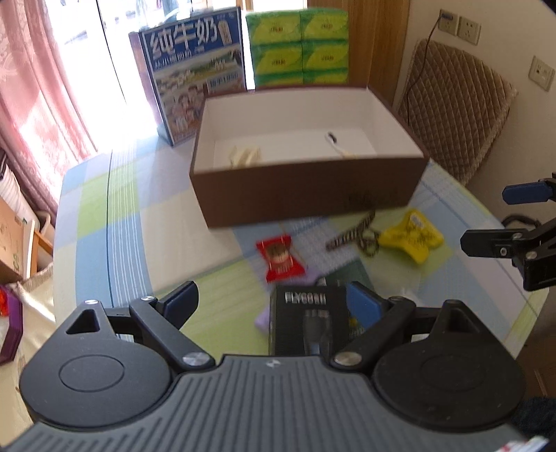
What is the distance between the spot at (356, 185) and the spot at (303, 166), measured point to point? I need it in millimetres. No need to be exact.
Estimated: 93 millimetres.

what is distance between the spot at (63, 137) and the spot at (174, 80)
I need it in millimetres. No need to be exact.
Somewhere around 1174 millimetres.

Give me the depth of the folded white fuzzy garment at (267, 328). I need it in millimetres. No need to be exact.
No folded white fuzzy garment in view, so I can't say.

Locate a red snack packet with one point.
(281, 259)

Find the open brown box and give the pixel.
(305, 195)

